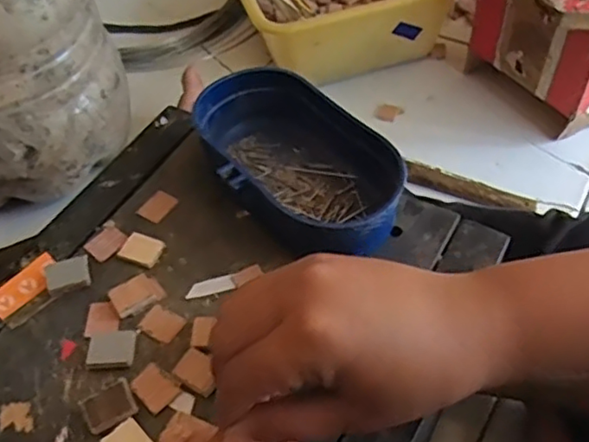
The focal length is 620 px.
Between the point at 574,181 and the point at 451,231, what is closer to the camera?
the point at 451,231

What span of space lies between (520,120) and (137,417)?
1.901ft

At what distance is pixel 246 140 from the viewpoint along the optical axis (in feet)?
1.485

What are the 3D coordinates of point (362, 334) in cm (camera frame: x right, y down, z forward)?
(2.4, 4.0, 21.9)

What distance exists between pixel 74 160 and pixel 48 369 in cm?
34.9

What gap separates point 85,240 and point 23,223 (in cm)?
32.7

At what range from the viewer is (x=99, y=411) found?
32.6 cm

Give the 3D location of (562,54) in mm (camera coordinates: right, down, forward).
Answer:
(274, -171, 634)

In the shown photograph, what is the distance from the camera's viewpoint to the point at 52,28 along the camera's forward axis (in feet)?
1.836

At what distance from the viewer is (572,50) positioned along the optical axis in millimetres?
618

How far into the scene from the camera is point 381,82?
77.5 cm

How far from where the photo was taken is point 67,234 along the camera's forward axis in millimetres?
409

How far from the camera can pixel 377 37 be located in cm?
75.0

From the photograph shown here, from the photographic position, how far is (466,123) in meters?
0.752

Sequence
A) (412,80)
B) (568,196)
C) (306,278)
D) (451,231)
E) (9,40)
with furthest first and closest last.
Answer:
(412,80) → (568,196) → (9,40) → (451,231) → (306,278)

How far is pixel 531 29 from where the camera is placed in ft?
2.176

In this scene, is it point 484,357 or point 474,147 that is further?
point 474,147

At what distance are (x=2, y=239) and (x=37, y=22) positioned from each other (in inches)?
10.19

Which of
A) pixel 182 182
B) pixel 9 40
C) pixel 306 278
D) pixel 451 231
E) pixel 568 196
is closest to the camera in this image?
pixel 306 278

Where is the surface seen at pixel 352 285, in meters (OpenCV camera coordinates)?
(0.022, 0.024, 0.232)

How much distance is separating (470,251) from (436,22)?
0.469m

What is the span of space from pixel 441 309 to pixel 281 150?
22.8 centimetres
